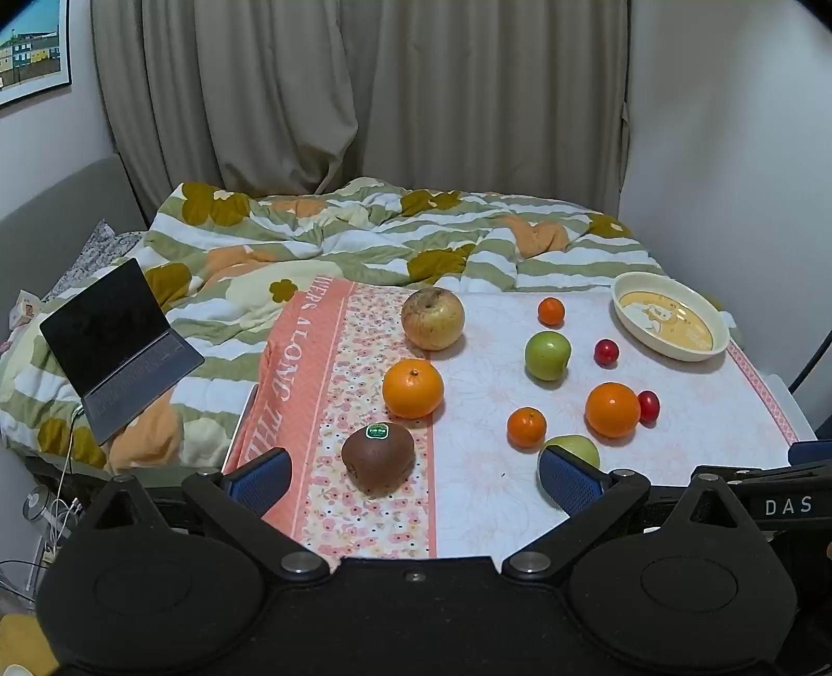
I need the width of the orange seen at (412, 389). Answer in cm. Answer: 5.7cm, roughly.
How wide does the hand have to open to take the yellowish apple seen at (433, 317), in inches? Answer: About 2.8in across.
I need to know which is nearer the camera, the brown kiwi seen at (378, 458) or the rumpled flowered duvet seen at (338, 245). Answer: The brown kiwi, I think.
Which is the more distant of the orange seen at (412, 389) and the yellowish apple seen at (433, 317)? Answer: The more distant is the yellowish apple.
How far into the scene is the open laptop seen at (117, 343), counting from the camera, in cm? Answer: Approximately 70.2cm.
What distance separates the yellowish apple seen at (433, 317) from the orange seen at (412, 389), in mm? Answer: I get 95mm.
